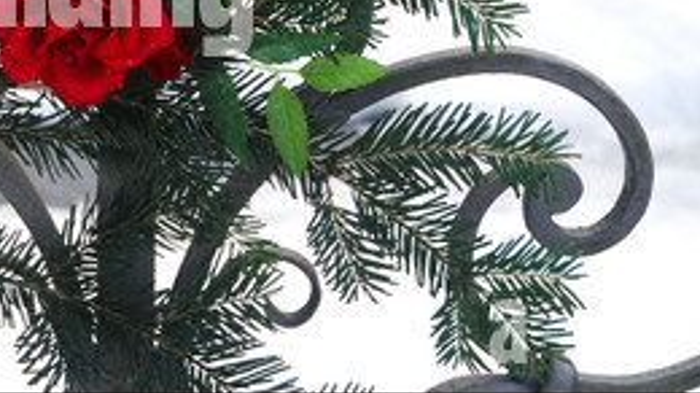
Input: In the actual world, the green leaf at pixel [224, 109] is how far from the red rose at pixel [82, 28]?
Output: 87 millimetres
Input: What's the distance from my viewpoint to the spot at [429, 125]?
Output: 1108 millimetres
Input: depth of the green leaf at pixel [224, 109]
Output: 1075 millimetres
